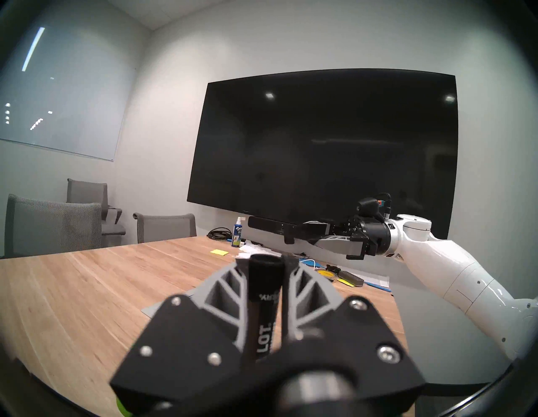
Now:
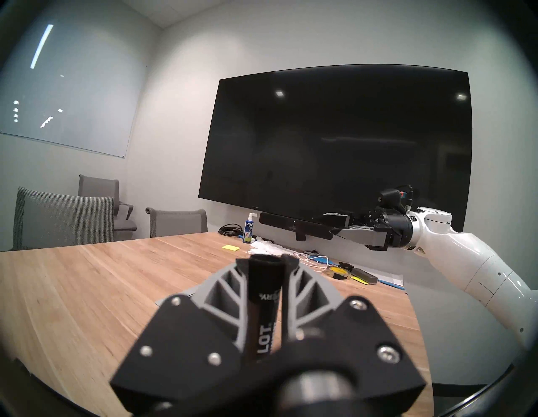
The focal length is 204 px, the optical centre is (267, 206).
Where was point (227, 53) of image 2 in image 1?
[216, 56]
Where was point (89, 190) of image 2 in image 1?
[78, 194]
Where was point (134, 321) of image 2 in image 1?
[121, 329]
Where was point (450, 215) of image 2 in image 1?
[429, 222]
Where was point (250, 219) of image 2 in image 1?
[238, 222]
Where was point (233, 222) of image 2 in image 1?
[222, 226]
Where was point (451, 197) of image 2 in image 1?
[438, 198]
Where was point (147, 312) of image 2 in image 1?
[134, 320]
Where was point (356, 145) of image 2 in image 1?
[343, 149]
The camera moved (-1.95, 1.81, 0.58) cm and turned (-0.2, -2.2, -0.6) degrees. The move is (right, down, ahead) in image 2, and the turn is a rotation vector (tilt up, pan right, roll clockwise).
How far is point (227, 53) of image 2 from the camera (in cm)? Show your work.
In image 1: (216, 56)
Lens distortion: too large to triangulate
Depth ≈ 167.0 cm
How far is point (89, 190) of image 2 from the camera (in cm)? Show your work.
In image 1: (78, 194)
Lens distortion: too large to triangulate
Depth ≈ 185.2 cm
